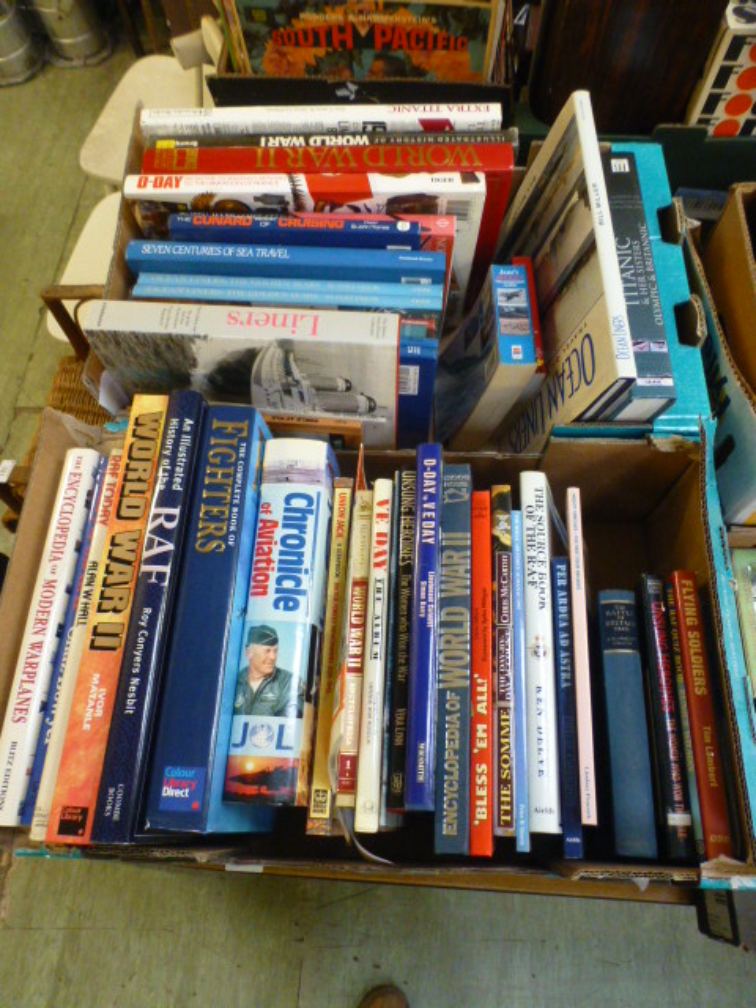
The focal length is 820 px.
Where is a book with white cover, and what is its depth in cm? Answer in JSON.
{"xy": [76, 654], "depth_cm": 57.3}
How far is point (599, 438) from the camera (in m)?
0.633
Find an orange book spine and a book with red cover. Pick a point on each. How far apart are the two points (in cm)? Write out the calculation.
Orange book spine: at (107, 629), depth: about 54.1 cm
Book with red cover: at (363, 164), depth: about 63.2 cm
Gap across the image: about 38.4 cm
Depth gap = 63.2 - 54.1 = 9.1 cm
Distance = sqrt(gap across the image^2 + depth gap^2) = sqrt(38.4^2 + 9.1^2) = 39.5 cm
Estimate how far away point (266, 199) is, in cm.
63.2
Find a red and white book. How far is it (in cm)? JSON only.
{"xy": [374, 665], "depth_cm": 54.6}
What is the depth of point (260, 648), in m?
0.549
